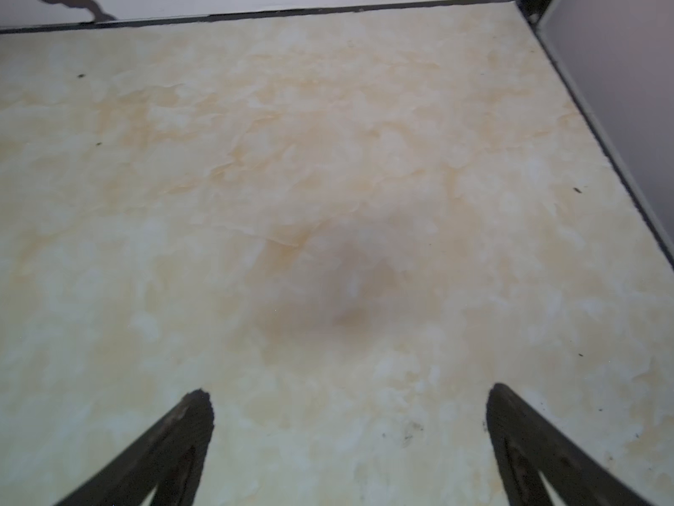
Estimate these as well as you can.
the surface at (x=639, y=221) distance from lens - 256 mm
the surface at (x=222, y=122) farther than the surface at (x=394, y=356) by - 72 mm
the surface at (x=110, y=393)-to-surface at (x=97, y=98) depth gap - 88 mm
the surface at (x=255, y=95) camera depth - 298 mm
